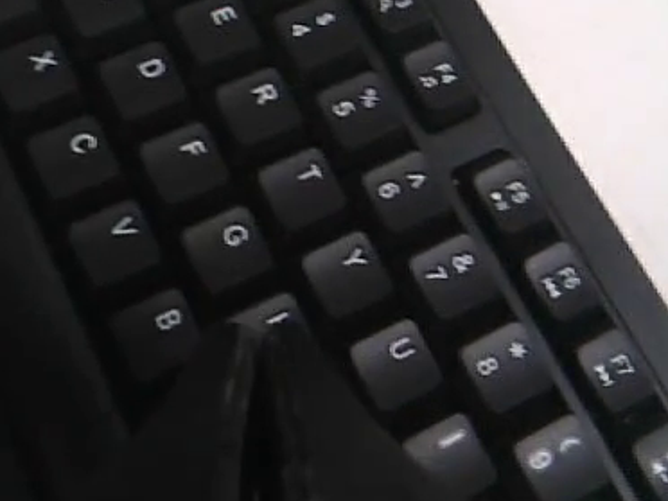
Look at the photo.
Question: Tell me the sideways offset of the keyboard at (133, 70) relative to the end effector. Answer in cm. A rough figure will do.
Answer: left by 2 centimetres

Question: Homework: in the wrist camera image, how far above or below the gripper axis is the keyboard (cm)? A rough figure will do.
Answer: up by 3 centimetres

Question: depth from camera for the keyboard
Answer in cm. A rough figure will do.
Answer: roughly 18 centimetres

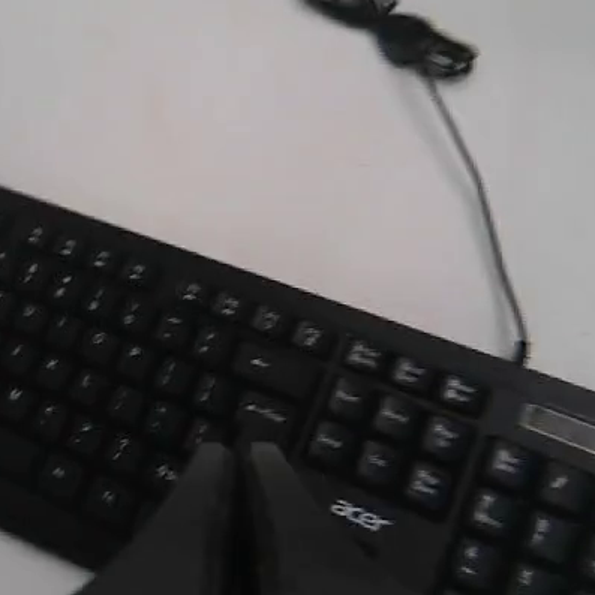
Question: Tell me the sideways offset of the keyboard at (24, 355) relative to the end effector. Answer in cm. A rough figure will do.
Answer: left by 9 centimetres

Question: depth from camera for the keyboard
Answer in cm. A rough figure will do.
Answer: roughly 33 centimetres

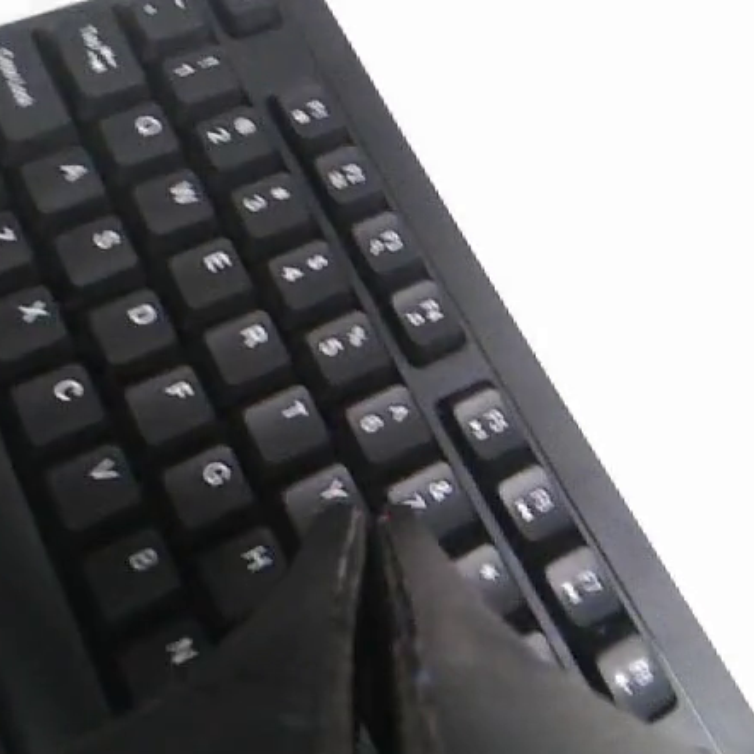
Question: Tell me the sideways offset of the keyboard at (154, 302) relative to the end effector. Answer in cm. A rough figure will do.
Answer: left by 4 centimetres

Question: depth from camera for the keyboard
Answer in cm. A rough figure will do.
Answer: roughly 18 centimetres

